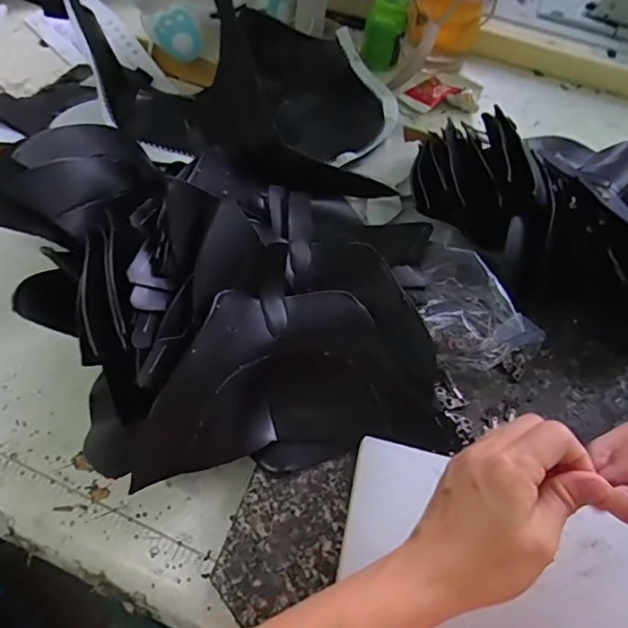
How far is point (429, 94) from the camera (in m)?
0.62
